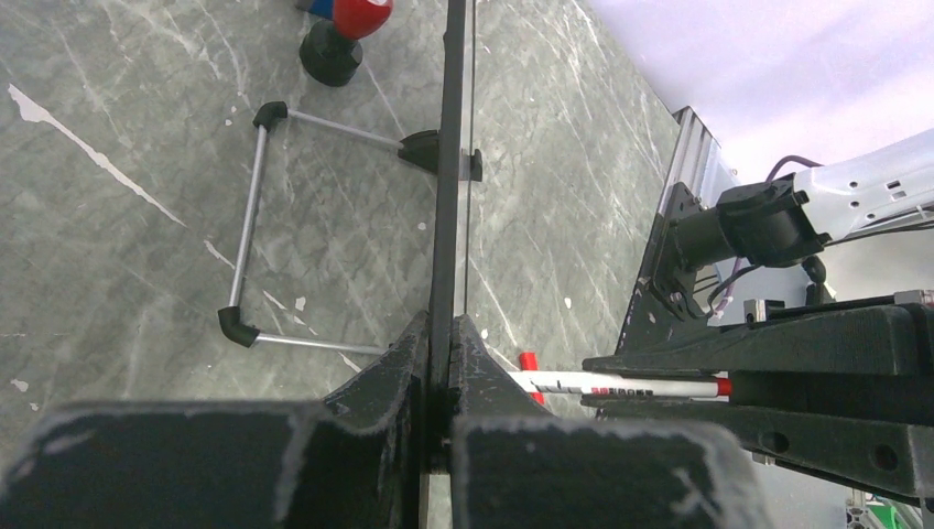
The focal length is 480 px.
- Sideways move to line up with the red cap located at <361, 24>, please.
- 6.2 centimetres left
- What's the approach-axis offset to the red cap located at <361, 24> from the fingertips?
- ~22.8 centimetres
